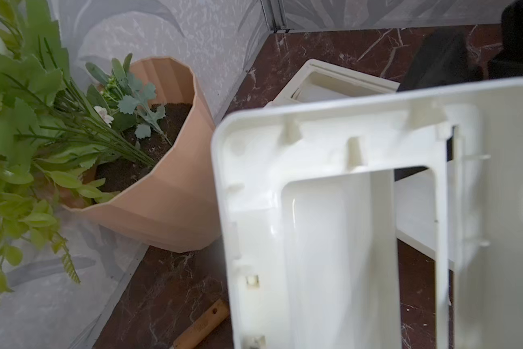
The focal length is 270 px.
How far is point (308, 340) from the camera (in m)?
0.11
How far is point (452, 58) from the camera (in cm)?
12.7
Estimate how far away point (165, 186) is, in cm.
26.3
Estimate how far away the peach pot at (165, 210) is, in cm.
28.2
